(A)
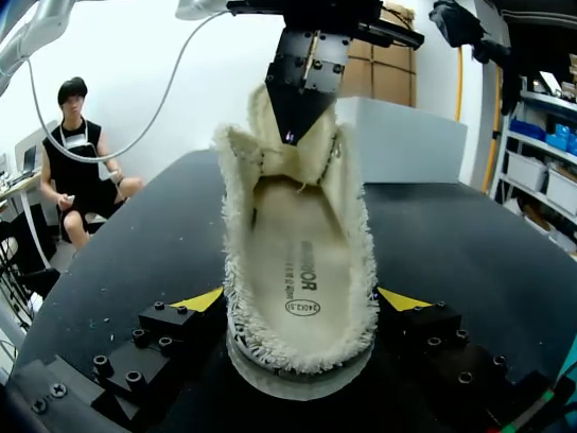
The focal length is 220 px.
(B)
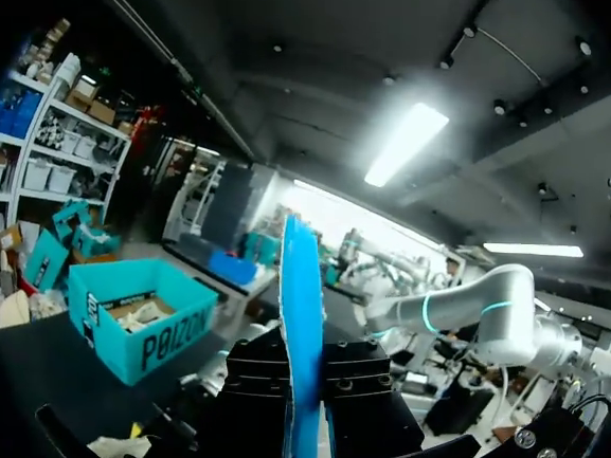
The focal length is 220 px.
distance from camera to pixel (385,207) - 4.928 m
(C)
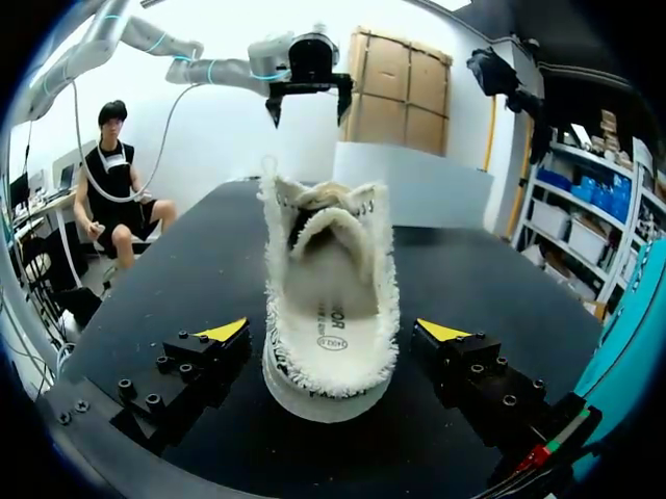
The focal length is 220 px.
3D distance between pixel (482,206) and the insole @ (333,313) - 0.468 m
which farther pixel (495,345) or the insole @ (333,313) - the insole @ (333,313)
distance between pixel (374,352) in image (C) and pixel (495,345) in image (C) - 0.054 m
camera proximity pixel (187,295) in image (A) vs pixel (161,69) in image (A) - pixel (187,295) in image (A)
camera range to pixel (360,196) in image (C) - 0.170 m
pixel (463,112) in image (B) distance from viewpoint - 1.765 m
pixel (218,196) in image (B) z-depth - 1.889 m
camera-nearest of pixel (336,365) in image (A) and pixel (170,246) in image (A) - pixel (336,365) in image (A)
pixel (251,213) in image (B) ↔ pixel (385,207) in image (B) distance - 3.747 m
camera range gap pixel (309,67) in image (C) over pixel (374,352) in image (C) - 0.172 m
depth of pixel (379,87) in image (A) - 1.263 m
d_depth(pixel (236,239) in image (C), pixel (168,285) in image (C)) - 0.105 m
